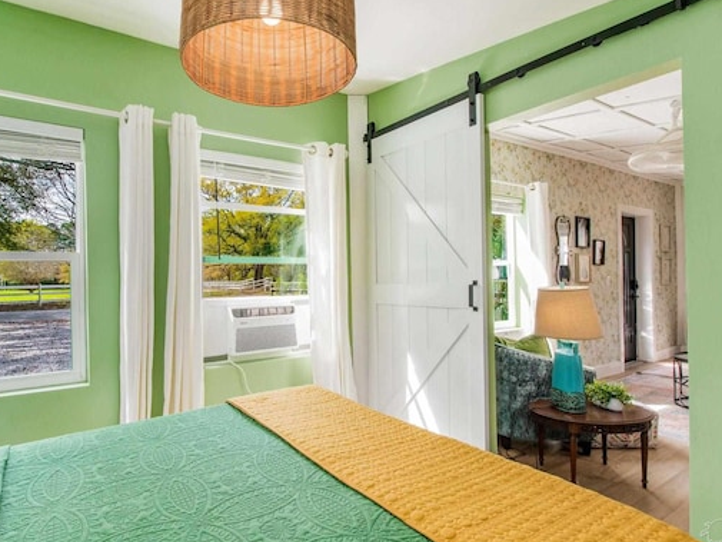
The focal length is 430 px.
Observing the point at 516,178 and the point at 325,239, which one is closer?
the point at 325,239

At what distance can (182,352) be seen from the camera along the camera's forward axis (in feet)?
7.66

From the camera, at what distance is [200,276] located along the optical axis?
2427 millimetres

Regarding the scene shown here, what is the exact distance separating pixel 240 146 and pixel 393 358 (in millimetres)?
1785

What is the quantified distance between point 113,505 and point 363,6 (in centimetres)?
227

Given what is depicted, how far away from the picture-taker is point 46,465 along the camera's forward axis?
1153 mm

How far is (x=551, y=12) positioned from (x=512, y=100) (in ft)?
1.40

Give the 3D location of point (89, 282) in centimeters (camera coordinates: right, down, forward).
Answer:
(-145, 6, 219)

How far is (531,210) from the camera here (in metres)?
4.58

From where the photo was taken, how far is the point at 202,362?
242 centimetres

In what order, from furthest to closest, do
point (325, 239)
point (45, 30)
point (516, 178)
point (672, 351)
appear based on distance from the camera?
1. point (672, 351)
2. point (516, 178)
3. point (325, 239)
4. point (45, 30)

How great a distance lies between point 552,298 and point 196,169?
7.03 ft

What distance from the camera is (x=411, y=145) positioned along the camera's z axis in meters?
2.92

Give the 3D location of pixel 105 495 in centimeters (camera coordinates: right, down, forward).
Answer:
(-62, 55, 101)

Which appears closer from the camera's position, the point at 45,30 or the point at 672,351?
the point at 45,30

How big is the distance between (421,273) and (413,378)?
2.31ft

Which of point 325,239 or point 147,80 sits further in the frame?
point 325,239

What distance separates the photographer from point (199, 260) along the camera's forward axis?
2.43 metres

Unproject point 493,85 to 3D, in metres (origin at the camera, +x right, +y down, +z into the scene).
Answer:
(0.73, -1.04, 2.48)

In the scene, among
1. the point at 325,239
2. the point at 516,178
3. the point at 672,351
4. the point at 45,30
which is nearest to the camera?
the point at 45,30

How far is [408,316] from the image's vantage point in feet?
9.79

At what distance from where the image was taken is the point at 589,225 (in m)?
5.14

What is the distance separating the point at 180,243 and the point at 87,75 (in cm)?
103
